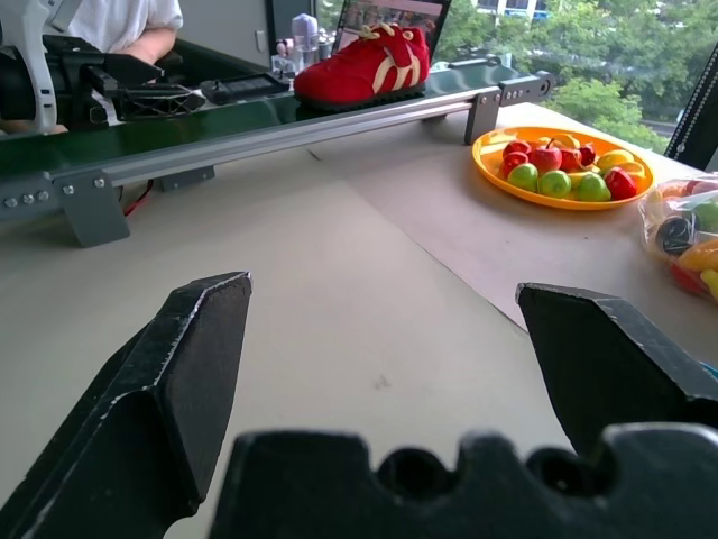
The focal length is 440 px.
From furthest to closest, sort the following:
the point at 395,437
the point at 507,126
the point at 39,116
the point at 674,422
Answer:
the point at 507,126 > the point at 39,116 > the point at 395,437 > the point at 674,422

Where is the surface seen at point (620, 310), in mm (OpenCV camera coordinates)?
(45, 7, 74)

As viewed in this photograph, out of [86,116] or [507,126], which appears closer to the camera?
[86,116]

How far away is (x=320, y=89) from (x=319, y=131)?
4.8cm

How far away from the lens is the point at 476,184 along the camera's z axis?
47.9 cm

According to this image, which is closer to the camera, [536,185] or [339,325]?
[339,325]

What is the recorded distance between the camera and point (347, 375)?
0.283 metres

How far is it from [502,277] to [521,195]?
134 mm

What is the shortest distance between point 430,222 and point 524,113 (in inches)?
14.64

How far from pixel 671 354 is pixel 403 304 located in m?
0.270

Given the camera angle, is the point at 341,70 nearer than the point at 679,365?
No

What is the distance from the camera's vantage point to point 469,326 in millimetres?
313

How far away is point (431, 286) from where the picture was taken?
0.349 metres

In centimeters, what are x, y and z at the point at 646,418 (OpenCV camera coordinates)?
(4.2, 2.1, 6.3)

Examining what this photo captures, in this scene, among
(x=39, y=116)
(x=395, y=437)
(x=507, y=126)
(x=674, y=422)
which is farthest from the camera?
(x=507, y=126)

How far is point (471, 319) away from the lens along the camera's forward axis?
0.318 meters

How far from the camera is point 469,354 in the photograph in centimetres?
29.4

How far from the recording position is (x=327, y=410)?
26.3 centimetres

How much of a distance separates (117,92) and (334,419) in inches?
14.38

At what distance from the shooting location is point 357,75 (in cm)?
48.8

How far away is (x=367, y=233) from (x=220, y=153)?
162 millimetres

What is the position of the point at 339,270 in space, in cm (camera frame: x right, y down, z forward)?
(-1.2, 0.0, 36.9)

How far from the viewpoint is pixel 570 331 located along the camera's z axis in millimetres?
82
